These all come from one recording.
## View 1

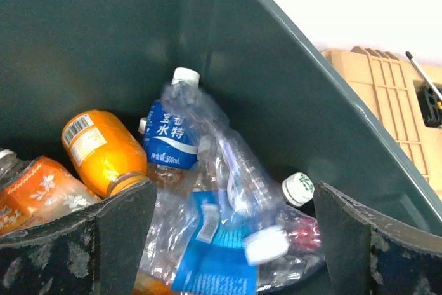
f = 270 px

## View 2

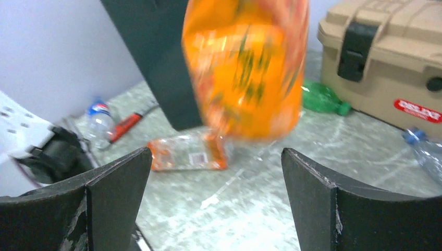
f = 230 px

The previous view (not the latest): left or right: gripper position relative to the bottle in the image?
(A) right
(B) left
(A)

